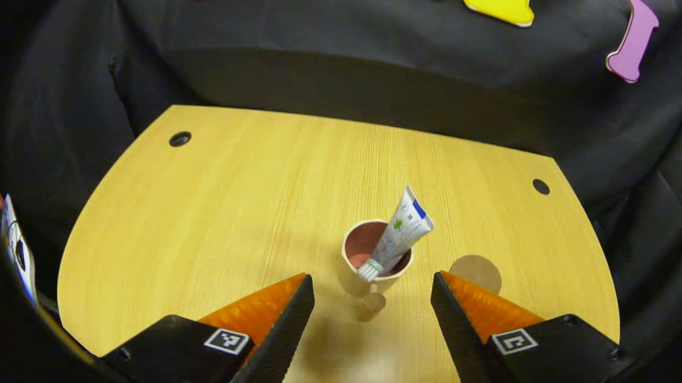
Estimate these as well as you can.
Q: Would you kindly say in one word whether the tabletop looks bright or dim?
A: Bright
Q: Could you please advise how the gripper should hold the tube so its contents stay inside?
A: Grip it gently, without squeezing.
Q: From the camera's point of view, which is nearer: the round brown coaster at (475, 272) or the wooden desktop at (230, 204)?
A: round brown coaster
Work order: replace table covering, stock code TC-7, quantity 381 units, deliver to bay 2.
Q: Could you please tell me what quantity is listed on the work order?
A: 381 units
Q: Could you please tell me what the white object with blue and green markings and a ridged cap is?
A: It is a squeezable tube, like a toothpaste tube.
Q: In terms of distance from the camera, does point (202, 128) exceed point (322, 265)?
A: yes
